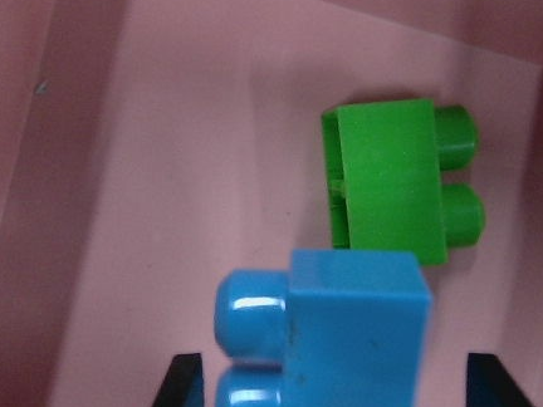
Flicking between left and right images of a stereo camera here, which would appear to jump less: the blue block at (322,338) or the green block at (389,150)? The green block.
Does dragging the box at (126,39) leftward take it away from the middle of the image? Yes.
